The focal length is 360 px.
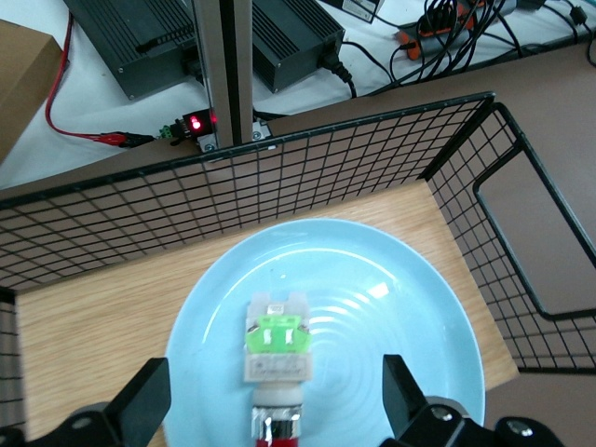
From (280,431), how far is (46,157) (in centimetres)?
40.7

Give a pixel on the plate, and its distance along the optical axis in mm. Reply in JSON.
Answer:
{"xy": [400, 317], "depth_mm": 231}

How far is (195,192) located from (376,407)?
0.543 ft

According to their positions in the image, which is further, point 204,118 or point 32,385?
point 204,118

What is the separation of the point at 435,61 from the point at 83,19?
1.581ft

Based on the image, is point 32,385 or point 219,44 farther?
point 219,44

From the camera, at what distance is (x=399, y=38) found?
21.36 inches

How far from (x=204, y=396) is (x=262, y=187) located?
124 mm

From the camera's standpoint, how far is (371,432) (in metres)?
0.211

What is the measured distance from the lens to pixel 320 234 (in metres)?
0.235

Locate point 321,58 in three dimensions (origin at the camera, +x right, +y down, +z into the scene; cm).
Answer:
(2.8, -22.5, 47.7)

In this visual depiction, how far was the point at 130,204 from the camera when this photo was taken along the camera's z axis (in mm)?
184

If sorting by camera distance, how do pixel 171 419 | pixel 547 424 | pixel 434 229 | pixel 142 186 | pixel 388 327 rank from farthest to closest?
pixel 547 424 > pixel 434 229 > pixel 388 327 > pixel 171 419 > pixel 142 186

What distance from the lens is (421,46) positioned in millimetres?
527

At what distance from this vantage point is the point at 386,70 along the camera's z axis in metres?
0.519

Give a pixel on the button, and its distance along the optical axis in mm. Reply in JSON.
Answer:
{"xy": [277, 345], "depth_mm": 202}

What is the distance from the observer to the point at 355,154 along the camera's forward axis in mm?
221

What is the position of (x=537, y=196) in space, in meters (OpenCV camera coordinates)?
(0.318, -0.042, 0.480)

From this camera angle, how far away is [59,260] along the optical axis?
0.676ft
